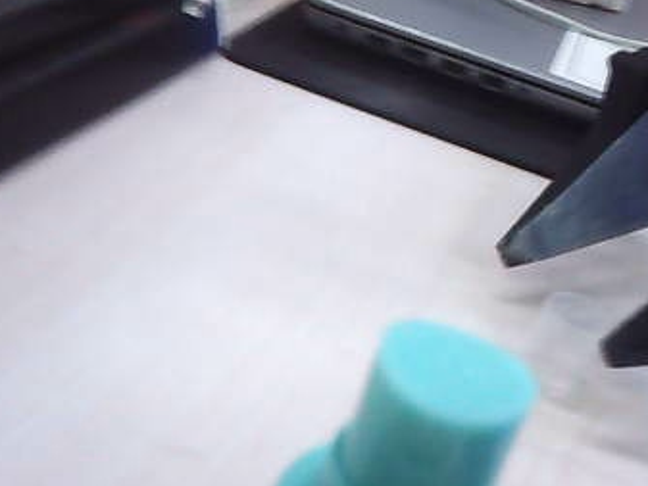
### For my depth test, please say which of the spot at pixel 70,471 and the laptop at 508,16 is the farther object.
the laptop at 508,16

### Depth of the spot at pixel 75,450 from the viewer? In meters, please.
around 0.202 m

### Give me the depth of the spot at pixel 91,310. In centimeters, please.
around 24.4 cm

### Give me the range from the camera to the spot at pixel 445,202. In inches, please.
around 13.4 in

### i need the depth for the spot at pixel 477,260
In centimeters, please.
around 31.2 cm

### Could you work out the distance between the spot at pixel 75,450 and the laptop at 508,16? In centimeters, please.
around 37.0 cm

